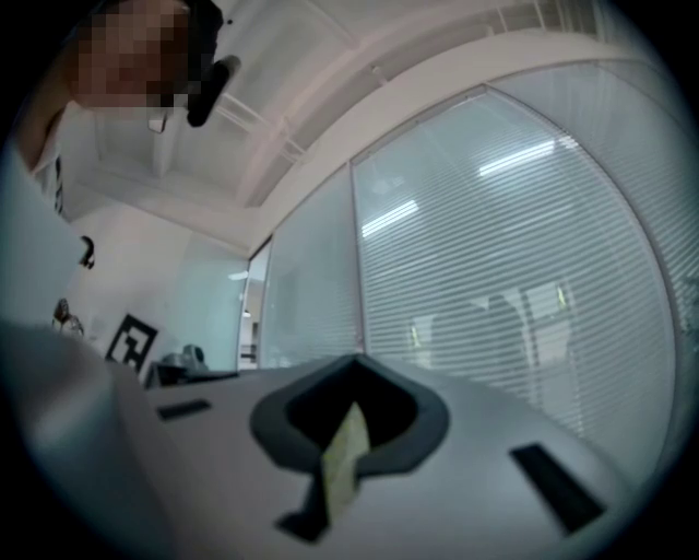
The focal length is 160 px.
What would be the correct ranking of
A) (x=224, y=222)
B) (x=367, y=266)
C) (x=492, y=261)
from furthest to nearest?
1. (x=224, y=222)
2. (x=367, y=266)
3. (x=492, y=261)

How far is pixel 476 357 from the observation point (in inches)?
14.50

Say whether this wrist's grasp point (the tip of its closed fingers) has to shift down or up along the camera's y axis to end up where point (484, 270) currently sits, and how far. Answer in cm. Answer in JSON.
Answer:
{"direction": "up", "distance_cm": 7.1}

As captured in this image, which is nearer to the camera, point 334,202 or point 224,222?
point 334,202

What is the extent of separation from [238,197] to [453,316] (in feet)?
10.752

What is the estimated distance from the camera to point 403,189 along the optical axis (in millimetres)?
701

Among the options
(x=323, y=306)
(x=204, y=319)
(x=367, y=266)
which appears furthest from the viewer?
(x=204, y=319)

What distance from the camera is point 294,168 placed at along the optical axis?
1.937 m

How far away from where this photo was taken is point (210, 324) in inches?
60.74

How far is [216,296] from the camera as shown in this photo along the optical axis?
1.701 meters

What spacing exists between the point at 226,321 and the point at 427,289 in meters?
2.234

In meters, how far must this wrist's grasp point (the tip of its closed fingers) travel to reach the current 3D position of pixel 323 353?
0.725

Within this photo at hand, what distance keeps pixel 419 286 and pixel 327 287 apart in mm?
482

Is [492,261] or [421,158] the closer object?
[492,261]

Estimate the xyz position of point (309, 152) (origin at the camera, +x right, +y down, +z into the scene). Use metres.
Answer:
(-0.548, -1.580, 1.762)

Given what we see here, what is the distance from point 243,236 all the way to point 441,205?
2.803 metres

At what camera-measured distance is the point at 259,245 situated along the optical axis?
6.412ft

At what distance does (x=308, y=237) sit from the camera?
112.2 centimetres

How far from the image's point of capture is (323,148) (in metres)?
1.484

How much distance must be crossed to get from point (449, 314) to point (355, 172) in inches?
40.50

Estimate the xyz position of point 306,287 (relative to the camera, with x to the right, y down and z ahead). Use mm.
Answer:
(-282, 63, 975)

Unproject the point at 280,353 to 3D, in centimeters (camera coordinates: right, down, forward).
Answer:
(-48.7, 51.8, 99.1)

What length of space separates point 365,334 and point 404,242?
397 millimetres

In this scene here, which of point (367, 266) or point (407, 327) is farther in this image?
point (367, 266)

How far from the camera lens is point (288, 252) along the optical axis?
126.7cm

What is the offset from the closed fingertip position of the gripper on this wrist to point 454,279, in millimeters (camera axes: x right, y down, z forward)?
(330, -44, 364)

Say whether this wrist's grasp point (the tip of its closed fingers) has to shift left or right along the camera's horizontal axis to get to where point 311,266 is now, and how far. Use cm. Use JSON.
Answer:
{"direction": "left", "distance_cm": 24.6}
